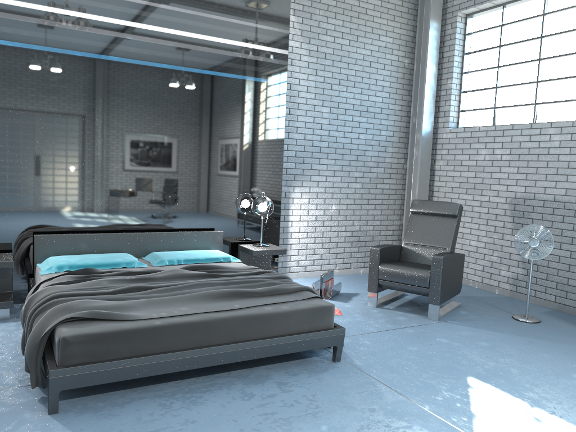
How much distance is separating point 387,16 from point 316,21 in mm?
1117

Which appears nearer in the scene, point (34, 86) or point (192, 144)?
point (34, 86)

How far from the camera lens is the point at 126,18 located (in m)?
4.83

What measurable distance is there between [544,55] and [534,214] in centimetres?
182

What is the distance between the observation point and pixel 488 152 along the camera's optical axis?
6.09 m

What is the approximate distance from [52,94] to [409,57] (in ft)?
14.9

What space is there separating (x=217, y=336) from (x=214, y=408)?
0.45 meters

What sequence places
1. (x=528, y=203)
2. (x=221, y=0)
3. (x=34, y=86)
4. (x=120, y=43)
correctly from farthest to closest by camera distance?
1. (x=528, y=203)
2. (x=221, y=0)
3. (x=120, y=43)
4. (x=34, y=86)

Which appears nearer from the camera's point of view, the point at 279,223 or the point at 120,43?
the point at 120,43

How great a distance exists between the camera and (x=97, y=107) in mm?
4783

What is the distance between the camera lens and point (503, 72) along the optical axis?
20.1 feet

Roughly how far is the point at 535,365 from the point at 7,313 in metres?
4.22

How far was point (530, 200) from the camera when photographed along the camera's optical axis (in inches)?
221

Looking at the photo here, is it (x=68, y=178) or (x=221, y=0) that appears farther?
(x=221, y=0)

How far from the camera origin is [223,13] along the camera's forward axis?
530 cm

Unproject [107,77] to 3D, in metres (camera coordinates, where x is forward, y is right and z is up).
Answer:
(4.80, -1.74, 1.33)

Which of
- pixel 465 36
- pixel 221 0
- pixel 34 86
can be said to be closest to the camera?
pixel 34 86

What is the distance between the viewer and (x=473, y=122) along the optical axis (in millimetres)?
6521

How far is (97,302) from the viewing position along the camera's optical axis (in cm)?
313

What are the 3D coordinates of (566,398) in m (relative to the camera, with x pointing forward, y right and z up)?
(3.17, 1.77, -1.16)

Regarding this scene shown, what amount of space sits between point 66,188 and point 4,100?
3.00ft

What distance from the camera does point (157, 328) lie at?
9.61ft

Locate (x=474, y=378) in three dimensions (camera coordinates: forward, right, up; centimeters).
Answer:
(342, 128, -111)
